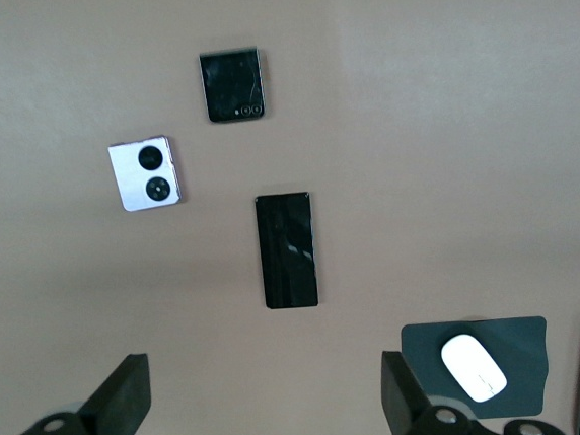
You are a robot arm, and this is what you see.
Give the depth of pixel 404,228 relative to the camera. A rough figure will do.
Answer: 52 centimeters.
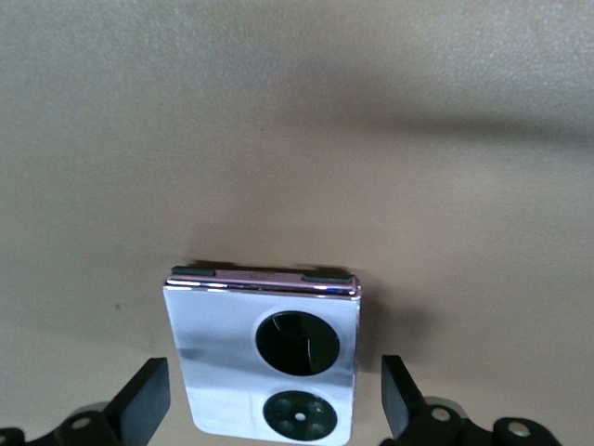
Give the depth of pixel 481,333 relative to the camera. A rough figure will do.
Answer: 14 centimeters.
